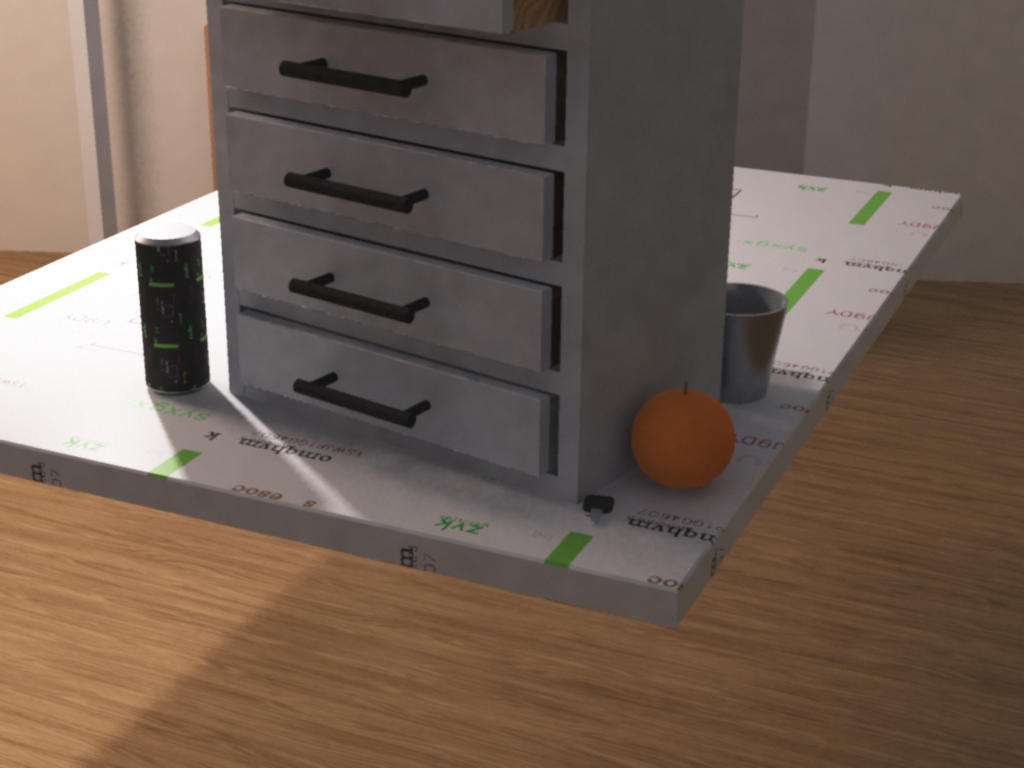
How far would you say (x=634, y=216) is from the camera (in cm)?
115.2

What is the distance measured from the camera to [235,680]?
214.1 cm

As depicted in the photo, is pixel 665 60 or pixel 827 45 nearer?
pixel 665 60

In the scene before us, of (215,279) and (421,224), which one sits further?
(215,279)

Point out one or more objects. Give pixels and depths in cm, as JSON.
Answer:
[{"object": "key", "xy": [597, 507], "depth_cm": 116.9}]

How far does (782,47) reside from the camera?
348.5 centimetres

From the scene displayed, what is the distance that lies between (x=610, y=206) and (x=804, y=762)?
107.5 cm

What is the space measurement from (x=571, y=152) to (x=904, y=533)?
5.246ft

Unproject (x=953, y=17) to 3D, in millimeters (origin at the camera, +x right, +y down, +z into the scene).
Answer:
(914, -758, 3436)

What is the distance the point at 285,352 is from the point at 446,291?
0.592 feet

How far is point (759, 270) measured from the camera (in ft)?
5.485

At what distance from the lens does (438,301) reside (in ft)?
3.884

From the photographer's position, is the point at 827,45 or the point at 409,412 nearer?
the point at 409,412

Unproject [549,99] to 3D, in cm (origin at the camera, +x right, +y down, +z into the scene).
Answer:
(2.4, -18.5, 107.9)

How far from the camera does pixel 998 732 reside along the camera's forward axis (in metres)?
2.049

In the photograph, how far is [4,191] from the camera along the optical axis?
373.2 centimetres

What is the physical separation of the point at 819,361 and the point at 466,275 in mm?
414

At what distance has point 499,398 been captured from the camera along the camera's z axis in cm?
117.8
